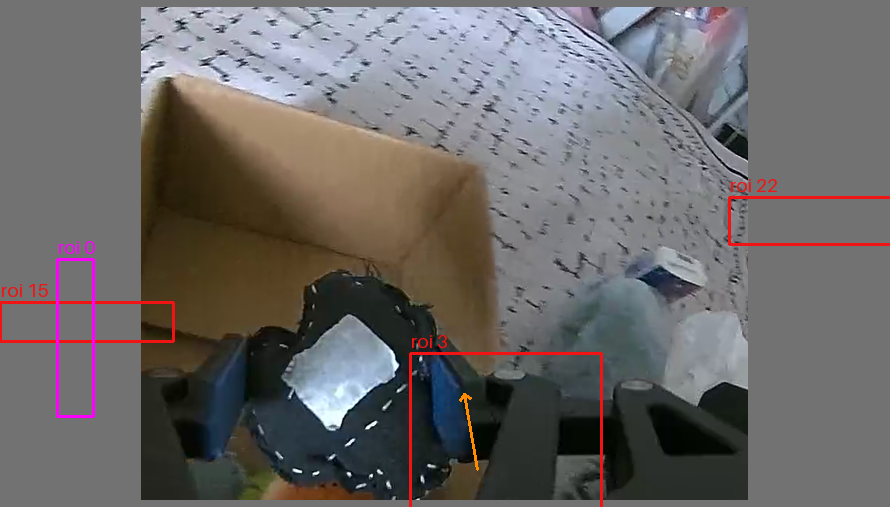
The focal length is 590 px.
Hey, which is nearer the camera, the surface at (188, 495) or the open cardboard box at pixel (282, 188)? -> surface at (188, 495)
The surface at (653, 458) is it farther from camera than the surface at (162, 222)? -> No
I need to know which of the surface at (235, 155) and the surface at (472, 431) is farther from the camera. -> surface at (235, 155)
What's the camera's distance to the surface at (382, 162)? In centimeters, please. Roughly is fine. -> 26
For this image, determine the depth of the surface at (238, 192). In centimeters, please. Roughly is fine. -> 27
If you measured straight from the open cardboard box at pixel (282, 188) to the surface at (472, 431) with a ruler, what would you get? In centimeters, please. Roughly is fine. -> 20
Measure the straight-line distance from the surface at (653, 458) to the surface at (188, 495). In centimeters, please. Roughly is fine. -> 6
